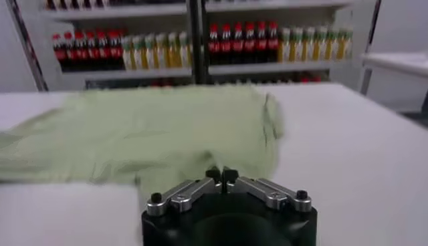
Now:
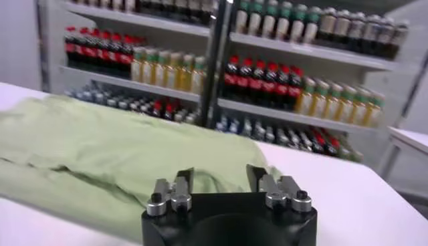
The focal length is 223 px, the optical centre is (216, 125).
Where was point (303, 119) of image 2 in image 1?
[287, 67]
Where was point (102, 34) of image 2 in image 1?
[85, 34]
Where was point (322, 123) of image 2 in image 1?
[303, 66]
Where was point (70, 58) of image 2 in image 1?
[63, 65]
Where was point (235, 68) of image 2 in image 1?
[215, 36]
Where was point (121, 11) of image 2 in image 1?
[97, 9]
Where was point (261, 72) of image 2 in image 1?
[240, 34]
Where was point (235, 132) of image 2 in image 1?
hidden
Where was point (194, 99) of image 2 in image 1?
[187, 73]
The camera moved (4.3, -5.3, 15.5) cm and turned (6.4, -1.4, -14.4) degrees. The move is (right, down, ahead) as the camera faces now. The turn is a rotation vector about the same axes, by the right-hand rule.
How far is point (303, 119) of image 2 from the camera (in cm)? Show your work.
Match in image 1: (287, 67)
Lens distortion: small
With the camera's turn undone = (287, 67) rotated by (-6.4, 1.4, 14.4) degrees = (301, 112)
Parallax in y = 112 - 119 = -7 px, too small to triangulate
Depth by eye: about 119.1 cm
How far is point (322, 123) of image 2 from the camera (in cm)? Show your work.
Match in image 1: (303, 66)
Lens distortion: small
With the camera's turn undone = (303, 66) rotated by (-6.4, 1.4, 14.4) degrees = (317, 115)
Parallax in y = 115 - 123 = -8 px, too small to triangulate
Depth by eye: about 118.5 cm
